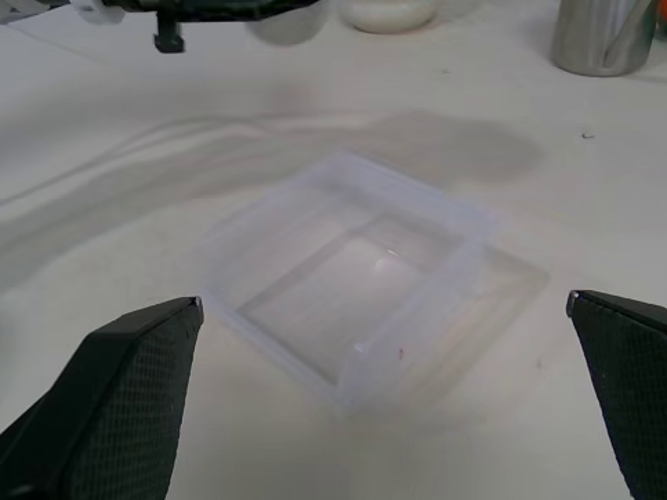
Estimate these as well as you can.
Q: distance camera the box at pixel (351, 267)
(in millimeters)
Not visible? Then just say "not visible".
A: The box at pixel (351, 267) sits about 307 millimeters away.
